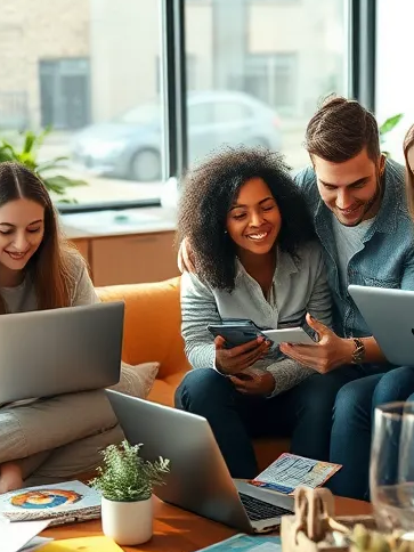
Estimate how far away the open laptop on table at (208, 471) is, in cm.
241.8
